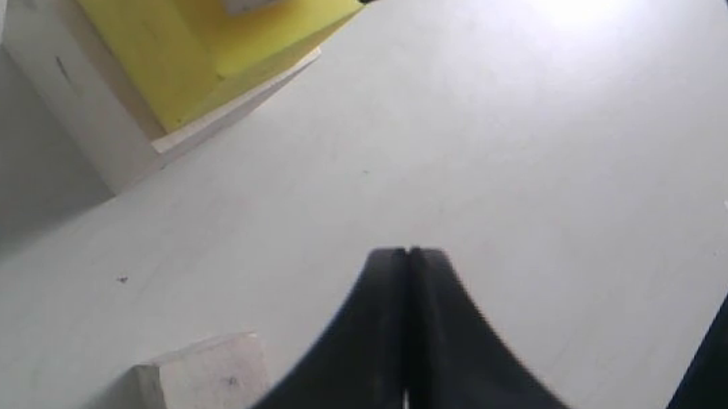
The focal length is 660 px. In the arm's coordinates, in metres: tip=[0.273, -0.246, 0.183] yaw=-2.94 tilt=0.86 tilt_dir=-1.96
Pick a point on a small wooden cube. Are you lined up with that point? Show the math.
Small wooden cube: at (197, 388)
Where the gripper would land if lowered vertically: (148, 323)
Error right in the image ~ 0.011 m
Error up in the image ~ -0.024 m
Image right, in the arm's axes = (cos(yaw), sin(yaw)) = (cos(-2.94), sin(-2.94)) = (-0.980, -0.200)
Image up, in the arm's axes = (-sin(yaw), cos(yaw)) = (0.200, -0.980)
Move = error right * image right + error up * image up = 0.011 * (-0.980, -0.200) + (-0.024) * (0.200, -0.980) = (-0.016, 0.021) m
New position = tip + move = (0.273, -0.246) + (-0.016, 0.021) = (0.257, -0.225) m
Distance to move = sqrt((-0.016)**2 + 0.021**2) = 0.026 m
Lined up (within 0.02 m)? 0.026 >= 0.02, so no
